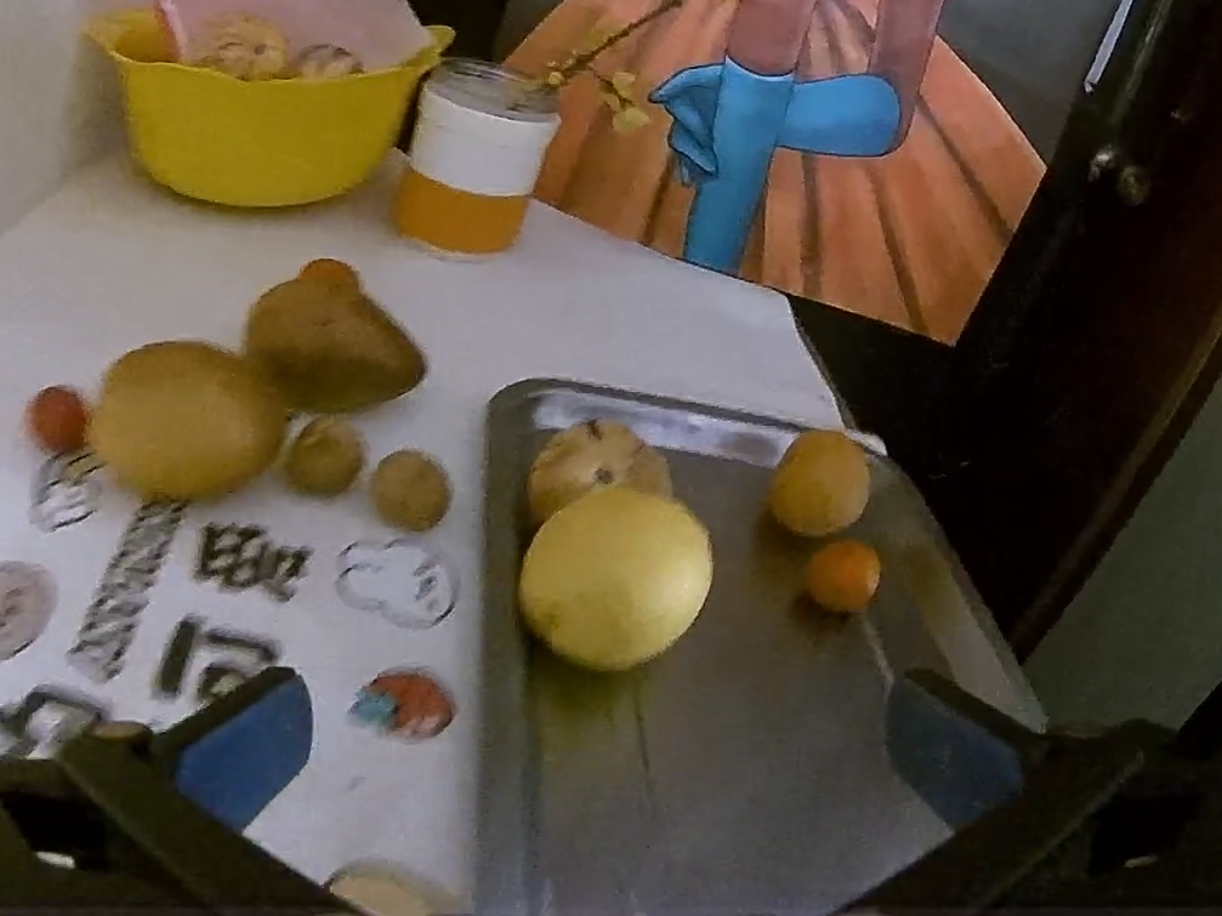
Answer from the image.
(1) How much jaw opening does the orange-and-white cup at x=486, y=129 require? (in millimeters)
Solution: 77 millimeters
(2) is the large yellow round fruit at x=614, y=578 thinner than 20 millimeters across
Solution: no
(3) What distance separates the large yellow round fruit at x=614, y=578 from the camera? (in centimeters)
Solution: 26.7 centimeters
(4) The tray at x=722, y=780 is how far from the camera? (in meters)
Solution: 0.262 meters
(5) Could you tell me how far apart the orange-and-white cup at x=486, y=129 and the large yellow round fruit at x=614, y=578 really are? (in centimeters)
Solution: 31.1 centimeters
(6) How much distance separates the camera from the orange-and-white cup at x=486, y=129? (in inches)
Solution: 18.8 inches
